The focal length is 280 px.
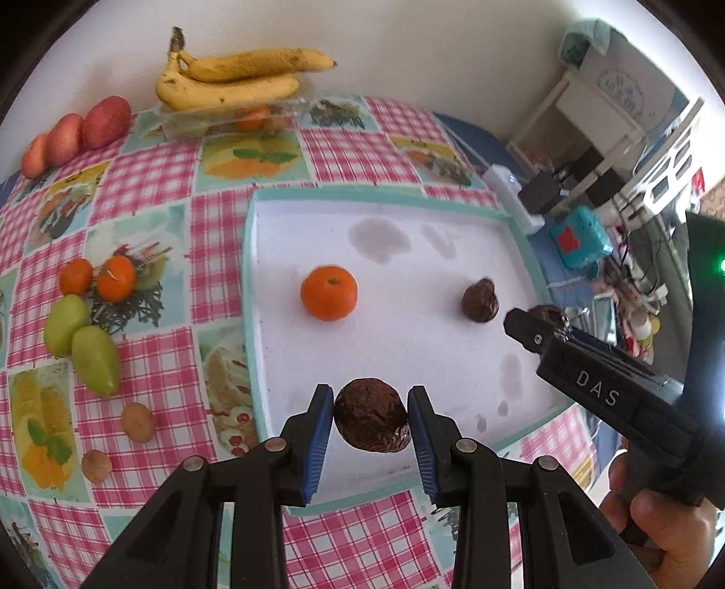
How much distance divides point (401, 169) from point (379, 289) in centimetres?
16.8

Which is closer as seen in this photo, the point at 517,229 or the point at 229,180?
the point at 229,180

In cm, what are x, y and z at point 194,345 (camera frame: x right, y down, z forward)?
(-12.3, 1.8, 17.0)

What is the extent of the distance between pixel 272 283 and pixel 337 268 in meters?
0.05

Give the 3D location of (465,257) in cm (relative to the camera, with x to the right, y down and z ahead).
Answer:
(10.3, -6.5, 27.5)

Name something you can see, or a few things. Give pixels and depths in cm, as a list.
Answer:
- checked bench (150, 190): 18.9 cm
- round dark fruit (372, 422): 11.2 cm

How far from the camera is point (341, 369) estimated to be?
0.642ft

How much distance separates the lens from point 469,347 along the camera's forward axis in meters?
0.24

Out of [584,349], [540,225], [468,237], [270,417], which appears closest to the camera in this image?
[584,349]

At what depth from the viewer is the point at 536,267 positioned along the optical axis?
27.4 cm

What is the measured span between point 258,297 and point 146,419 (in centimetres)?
12.1

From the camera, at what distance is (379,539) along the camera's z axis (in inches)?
6.18

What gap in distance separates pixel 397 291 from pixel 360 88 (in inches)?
15.33

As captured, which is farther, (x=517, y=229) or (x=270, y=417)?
(x=517, y=229)

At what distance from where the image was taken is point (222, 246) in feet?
0.66

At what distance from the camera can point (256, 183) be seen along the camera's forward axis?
226 millimetres

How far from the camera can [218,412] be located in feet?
0.53

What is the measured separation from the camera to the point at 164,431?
0.14 m
